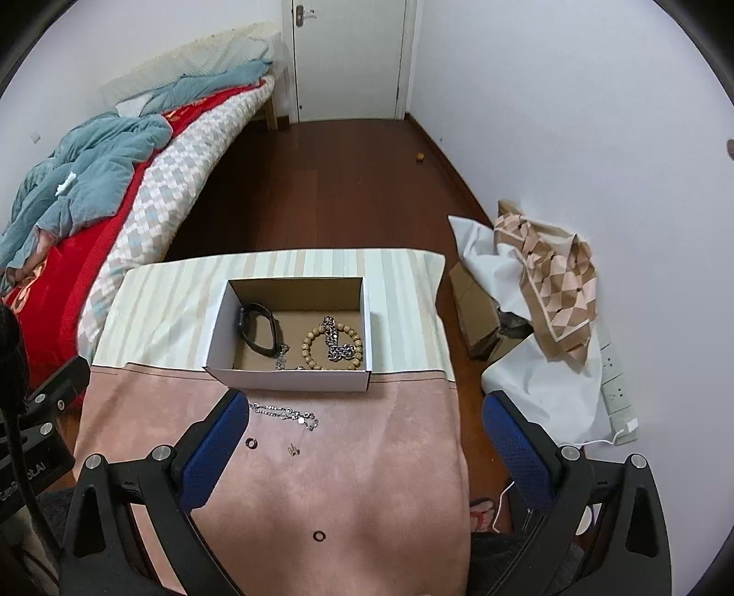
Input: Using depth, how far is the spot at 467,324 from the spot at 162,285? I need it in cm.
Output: It's about 76.8 cm.
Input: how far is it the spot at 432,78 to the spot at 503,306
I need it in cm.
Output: roughly 157.0 cm
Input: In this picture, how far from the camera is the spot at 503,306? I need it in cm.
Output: It's about 71.0 cm away.
